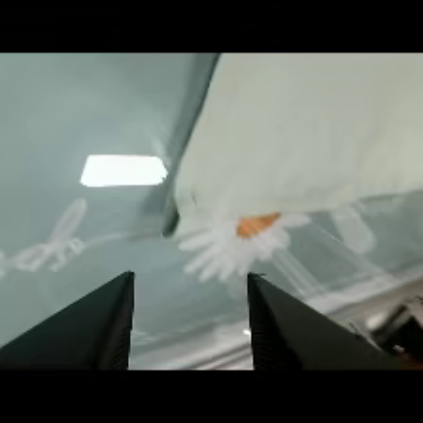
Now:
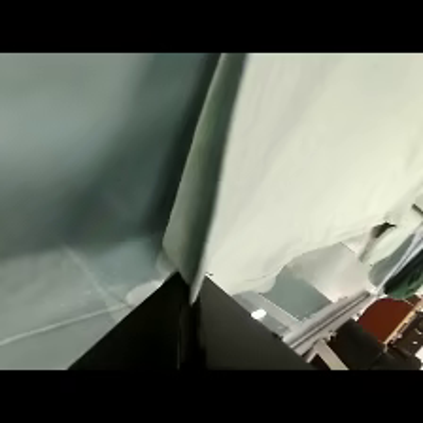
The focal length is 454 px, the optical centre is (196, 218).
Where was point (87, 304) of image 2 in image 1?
[148, 225]
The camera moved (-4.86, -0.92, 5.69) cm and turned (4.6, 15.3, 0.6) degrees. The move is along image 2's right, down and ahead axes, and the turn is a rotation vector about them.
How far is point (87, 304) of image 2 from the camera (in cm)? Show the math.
Same point in image 1: (148, 225)
Lens distortion: small
Without the rotation = (148, 225) rotated by (-4.6, -15.3, -0.6) degrees = (18, 265)
Parallax in x = 18 - 87 = -69 px
Pixels from centre = 18 - 196 = -178 px
Depth = (focal length · move right - pixels from centre · move ahead) / parallax = (454 · (-4.86) - (-178) · 5.69) / (-69) = (-2206.44 - (-1012.82)) / (-69) = -1193.62 / (-69) = 17.3 cm
